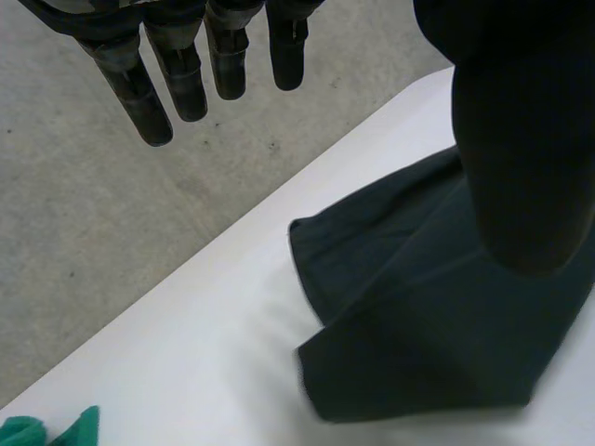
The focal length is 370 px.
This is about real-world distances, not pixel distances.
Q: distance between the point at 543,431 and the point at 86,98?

26.3 in

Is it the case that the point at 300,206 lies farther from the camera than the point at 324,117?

No

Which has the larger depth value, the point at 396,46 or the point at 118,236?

The point at 396,46

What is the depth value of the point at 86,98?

22.4 in

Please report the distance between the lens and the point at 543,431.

6.5 in

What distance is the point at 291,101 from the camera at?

29.3 in

